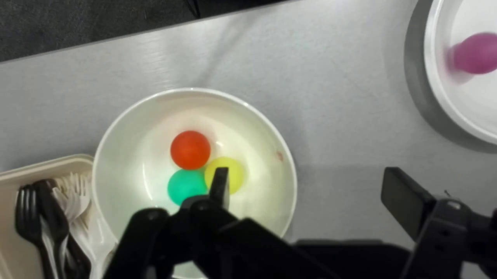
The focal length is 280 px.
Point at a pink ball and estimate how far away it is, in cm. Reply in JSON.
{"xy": [475, 52], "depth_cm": 26.1}
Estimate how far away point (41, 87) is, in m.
0.303
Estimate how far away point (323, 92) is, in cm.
30.4
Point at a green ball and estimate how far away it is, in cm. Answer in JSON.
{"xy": [187, 186], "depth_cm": 28.6}
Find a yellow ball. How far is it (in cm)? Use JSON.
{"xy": [235, 183], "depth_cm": 29.0}
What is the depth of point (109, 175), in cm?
26.4
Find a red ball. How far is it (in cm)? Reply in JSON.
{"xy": [190, 146], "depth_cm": 28.2}
